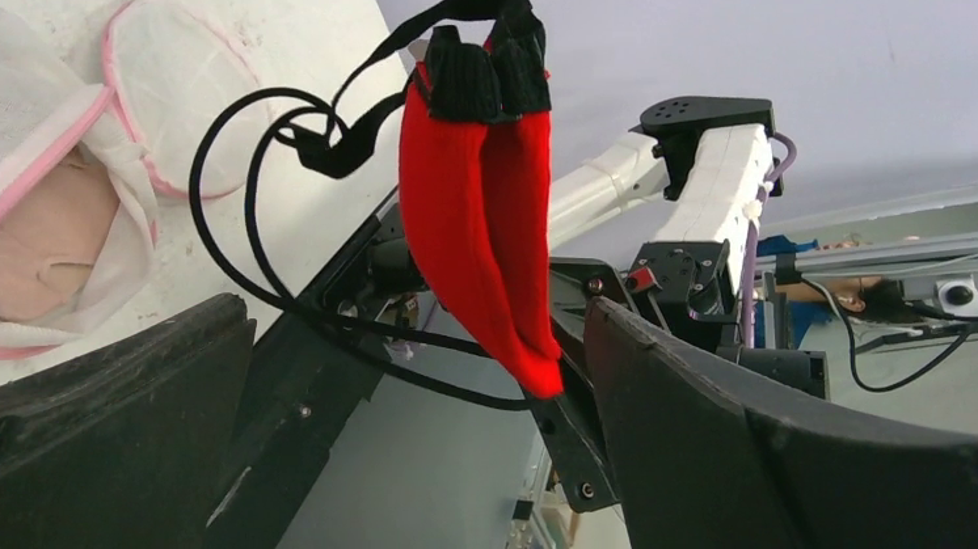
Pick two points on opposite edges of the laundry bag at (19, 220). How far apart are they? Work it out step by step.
True size ≈ 16.3 cm
Opposite edges: (19, 18), (19, 357)
Size in pixels = 357 - 18 = 339 px
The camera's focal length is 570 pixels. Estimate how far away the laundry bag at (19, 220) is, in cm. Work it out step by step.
Depth = focal length · true size / size in pixels = 570 · 16.3 / 339 = 27.4 cm
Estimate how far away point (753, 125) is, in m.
0.499
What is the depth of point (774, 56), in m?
0.671
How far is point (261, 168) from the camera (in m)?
0.511
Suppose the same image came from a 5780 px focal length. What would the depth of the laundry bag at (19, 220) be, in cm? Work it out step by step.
Depth = focal length · true size / size in pixels = 5780 · 16.3 / 339 = 277.9 cm
